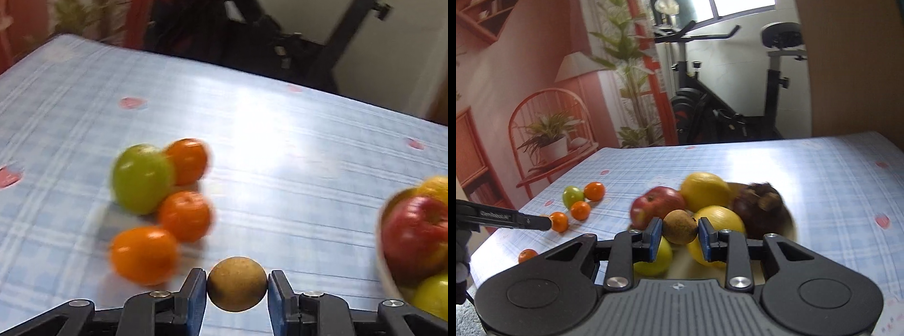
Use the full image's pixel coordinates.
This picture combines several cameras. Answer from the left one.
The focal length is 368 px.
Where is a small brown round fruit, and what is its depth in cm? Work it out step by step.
Location: (237, 283)
Endpoints: (237, 256), (237, 312)
Apparent size = 312 − 256 = 56 px
Physical size ≈ 2.1 cm
Depth = focal length × physical size ÷ apparent size = 368 × 2.1 ÷ 56 = 13.8 cm
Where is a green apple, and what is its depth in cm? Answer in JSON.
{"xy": [142, 179], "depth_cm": 24.1}
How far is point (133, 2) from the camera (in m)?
0.966
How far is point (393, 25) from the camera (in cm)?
109.0
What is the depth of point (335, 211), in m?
0.314
